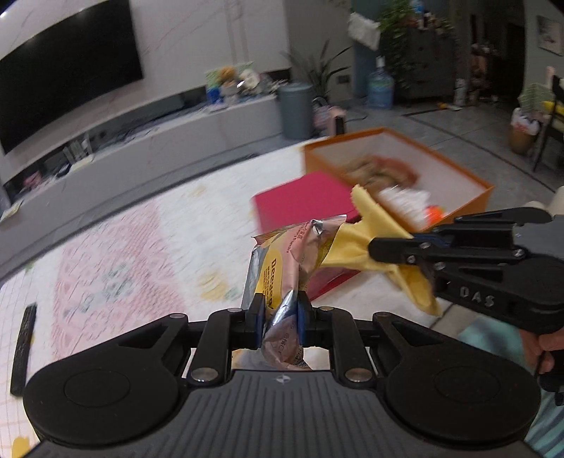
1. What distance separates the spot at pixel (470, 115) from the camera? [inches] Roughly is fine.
92
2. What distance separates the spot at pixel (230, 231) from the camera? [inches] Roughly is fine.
19
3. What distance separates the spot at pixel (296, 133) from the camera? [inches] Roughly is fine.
71
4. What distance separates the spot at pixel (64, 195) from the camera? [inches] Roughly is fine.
52
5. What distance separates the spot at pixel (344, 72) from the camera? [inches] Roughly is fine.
87
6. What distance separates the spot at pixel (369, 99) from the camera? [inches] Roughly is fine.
95
